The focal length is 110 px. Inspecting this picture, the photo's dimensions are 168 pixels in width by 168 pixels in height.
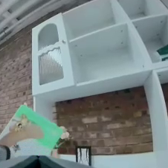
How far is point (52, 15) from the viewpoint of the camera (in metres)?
1.453

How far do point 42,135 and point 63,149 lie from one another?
0.871 meters

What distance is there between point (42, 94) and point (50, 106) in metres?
0.220

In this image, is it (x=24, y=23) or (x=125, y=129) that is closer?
(x=125, y=129)

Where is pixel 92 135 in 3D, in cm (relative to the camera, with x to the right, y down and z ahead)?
(8.3, 39.2, 84.7)

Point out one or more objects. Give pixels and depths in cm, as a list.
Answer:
- brick wall [113, 121]: 85.5 cm

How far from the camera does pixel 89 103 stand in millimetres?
937

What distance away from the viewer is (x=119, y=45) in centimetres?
92.2

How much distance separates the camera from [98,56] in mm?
968

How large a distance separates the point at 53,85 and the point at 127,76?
428 mm

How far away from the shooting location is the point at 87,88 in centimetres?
72.4

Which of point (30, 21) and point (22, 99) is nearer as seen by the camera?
point (22, 99)

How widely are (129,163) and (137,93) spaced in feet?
1.575

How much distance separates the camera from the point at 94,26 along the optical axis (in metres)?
1.091

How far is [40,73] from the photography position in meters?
0.752

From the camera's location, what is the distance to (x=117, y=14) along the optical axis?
87.2cm

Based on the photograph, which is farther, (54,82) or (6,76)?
(6,76)

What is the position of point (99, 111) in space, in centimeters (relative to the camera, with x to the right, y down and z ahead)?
(12.4, 20.8, 90.2)
